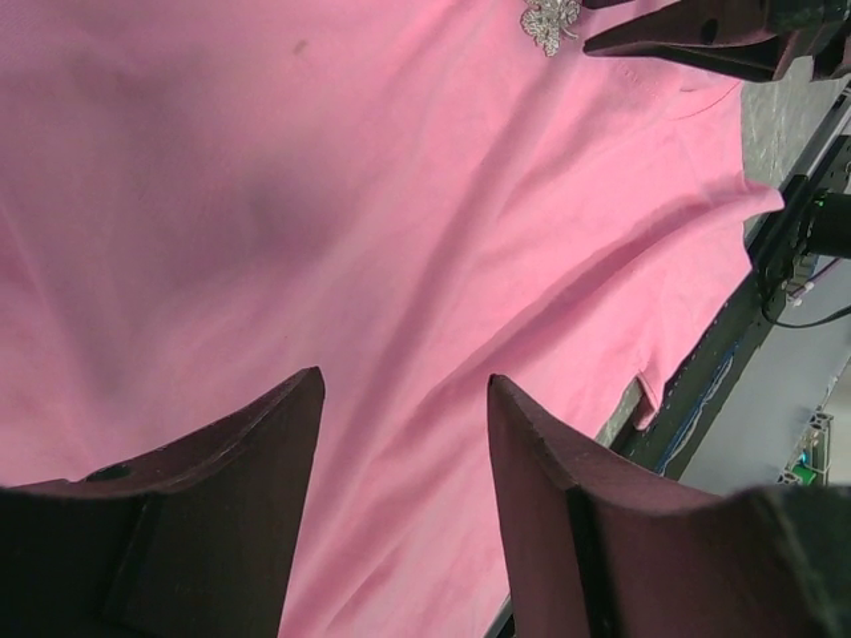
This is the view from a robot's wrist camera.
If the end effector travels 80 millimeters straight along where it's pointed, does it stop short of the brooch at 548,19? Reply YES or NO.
YES
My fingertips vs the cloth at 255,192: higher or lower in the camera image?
Lower
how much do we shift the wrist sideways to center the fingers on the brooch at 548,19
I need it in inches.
Right by 2.4 inches
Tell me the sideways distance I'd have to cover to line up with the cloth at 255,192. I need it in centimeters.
Left by 5.2 centimeters
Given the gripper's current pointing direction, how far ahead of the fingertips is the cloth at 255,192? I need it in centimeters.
6.5 centimeters
